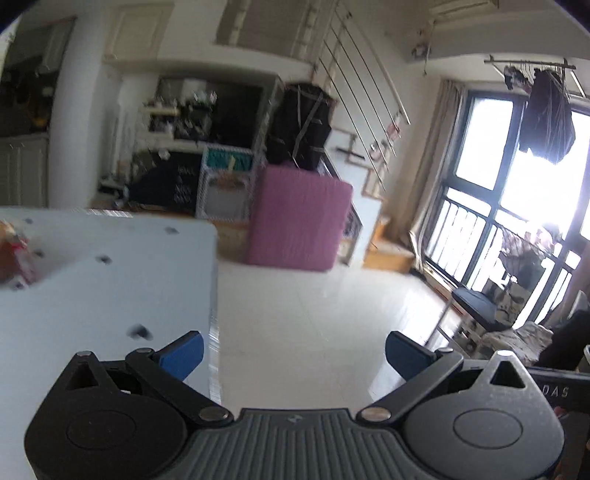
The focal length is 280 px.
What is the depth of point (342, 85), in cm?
174.7
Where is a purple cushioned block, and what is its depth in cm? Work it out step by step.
Pixel: (299, 211)
Endpoints: (290, 268), (308, 171)
Apparent span = √((308 − 290)² + (268 − 171)²) = 99 px
Physical span ≈ 74.1 cm
Depth = focal length × physical span / apparent span = 280 × 74.1 / 99 = 209.6 cm
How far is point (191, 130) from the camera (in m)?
1.826
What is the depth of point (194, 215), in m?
2.050
